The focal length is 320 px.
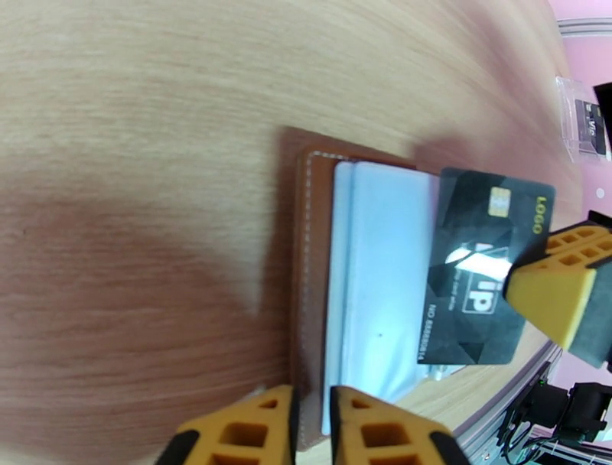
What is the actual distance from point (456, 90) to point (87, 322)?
0.186m

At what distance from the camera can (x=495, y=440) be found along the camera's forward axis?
29.2 centimetres

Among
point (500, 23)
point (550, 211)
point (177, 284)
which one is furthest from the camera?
point (500, 23)

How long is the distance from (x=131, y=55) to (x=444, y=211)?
119 millimetres

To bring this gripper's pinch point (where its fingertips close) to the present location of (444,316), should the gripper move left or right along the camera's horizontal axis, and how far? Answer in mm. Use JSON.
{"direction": "right", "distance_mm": 53}

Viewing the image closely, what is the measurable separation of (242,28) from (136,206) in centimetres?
6.1

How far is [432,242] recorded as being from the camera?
0.119m

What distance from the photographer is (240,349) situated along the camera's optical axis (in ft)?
0.307

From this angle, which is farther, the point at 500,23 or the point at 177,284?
the point at 500,23

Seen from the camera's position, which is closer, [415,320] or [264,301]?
[264,301]

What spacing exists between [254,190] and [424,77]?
0.099 metres

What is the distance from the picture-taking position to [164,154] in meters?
0.075

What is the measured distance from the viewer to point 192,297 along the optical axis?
0.084m

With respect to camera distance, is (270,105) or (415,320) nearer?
(270,105)

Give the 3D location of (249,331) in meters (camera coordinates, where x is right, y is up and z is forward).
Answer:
(-0.019, -0.028, 0.094)

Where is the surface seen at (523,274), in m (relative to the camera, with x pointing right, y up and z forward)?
(0.086, -0.014, 0.107)

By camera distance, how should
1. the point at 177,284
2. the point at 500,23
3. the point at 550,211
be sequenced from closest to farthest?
the point at 177,284
the point at 550,211
the point at 500,23

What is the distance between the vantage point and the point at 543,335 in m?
0.329

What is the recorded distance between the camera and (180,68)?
7.3 centimetres

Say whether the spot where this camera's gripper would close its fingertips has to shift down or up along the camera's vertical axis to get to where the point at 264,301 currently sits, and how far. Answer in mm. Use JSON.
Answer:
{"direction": "up", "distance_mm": 29}

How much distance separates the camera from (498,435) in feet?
0.953

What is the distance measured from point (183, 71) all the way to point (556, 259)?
0.499ft

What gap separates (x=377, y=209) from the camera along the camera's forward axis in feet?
0.333

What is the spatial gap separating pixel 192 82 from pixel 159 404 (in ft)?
0.308

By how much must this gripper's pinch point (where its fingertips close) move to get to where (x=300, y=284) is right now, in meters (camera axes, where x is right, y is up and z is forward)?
(-0.005, 0.035, 0.006)

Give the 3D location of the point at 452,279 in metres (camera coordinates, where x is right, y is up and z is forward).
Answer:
(0.057, -0.016, 0.119)

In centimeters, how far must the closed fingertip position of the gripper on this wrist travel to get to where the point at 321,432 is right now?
2.8
